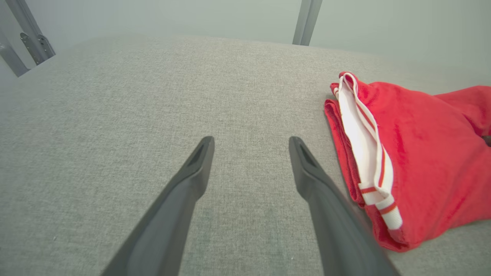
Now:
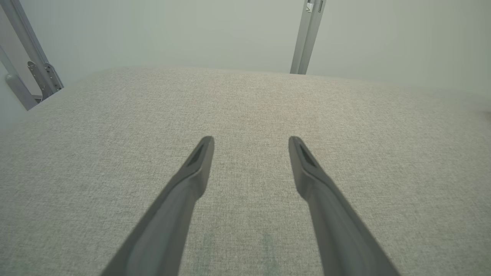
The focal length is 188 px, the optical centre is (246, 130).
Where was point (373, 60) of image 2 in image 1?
[378, 31]
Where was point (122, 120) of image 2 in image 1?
[120, 78]
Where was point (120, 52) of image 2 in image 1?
[115, 21]
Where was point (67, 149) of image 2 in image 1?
[65, 105]
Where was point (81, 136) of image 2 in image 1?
[78, 93]
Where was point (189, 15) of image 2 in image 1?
out of view
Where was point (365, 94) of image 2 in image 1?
[370, 59]
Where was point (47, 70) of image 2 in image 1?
[41, 42]
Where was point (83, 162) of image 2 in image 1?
[82, 116]
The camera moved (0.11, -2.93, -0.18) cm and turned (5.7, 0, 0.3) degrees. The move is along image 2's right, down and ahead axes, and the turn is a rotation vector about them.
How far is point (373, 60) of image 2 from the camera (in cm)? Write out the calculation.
Match in image 1: (378, 31)
Lens distortion: small
Corrected for the turn = (378, 31) rotated by (-5.7, 0, -0.3) degrees = (372, 53)
Shift in y = 53 − 60 = -7 px, too small to triangulate
Depth by eye ≈ 72.0 cm
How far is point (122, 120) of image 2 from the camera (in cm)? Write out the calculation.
Match in image 1: (120, 78)
Lens distortion: small
Corrected for the turn = (120, 78) rotated by (-5.7, 0, -0.3) degrees = (123, 98)
Shift in y = 98 − 120 = -22 px
Pixels from centre = 98 − 130 = -32 px
Depth = (focal length × move down − pixels from centre × move ahead) / shift = (188 × (-2.93) − (-32) × (-0.18)) / (-22) = (-550.84 − 5.76) / (-22) = -556.6 / (-22) = 25.3 cm
